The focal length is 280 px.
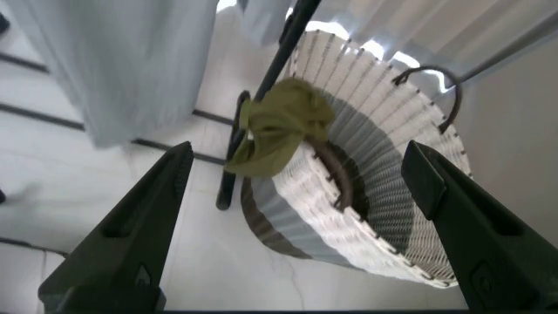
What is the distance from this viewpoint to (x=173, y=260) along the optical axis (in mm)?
709

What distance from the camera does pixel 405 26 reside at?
1167mm

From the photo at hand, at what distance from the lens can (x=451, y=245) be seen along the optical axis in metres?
0.12

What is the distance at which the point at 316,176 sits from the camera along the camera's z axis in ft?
1.48

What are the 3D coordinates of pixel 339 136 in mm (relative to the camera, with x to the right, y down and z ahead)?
(181, -59, 801)

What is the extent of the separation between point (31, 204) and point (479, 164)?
1374mm

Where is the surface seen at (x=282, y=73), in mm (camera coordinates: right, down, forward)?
(15, -176, 595)

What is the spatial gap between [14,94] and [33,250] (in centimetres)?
41.1

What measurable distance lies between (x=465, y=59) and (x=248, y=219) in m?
1.26

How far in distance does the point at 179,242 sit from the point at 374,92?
0.61 meters

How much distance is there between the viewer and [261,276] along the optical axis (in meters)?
0.77

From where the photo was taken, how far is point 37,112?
28.94 inches

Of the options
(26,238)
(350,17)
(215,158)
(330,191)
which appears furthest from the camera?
(350,17)

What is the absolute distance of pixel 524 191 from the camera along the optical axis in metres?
0.89

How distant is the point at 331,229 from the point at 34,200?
2.250 ft

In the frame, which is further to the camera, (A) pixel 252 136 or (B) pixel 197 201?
(B) pixel 197 201

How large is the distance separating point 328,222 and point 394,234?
10.46 inches

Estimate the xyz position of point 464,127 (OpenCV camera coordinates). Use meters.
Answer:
(0.751, -0.117, 1.115)

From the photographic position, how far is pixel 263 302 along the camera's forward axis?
74.5 centimetres

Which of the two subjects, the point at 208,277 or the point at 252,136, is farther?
the point at 208,277

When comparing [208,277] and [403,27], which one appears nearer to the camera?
[208,277]

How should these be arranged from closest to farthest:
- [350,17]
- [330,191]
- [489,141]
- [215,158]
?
1. [330,191]
2. [215,158]
3. [489,141]
4. [350,17]

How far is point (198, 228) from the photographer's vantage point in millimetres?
758
